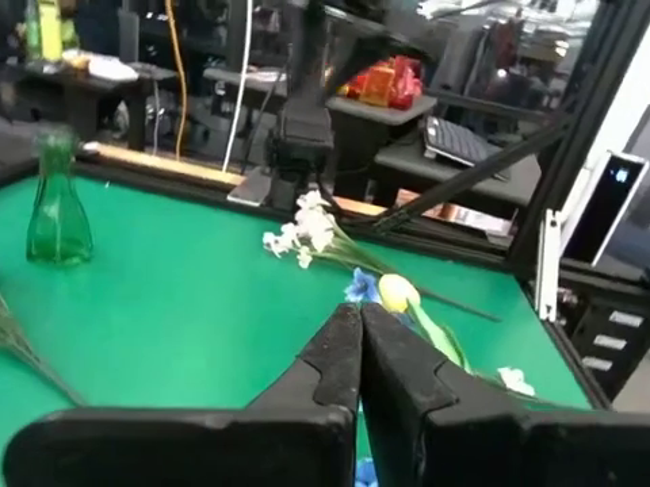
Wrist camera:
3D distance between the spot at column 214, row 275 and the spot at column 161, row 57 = 2884 mm.
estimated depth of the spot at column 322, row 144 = 588 mm.
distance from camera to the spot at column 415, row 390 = 64 mm.
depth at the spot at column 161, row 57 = 2886 mm.
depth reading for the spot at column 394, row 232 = 657 mm.
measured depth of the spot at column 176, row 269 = 476 mm.
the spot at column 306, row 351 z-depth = 77 mm.
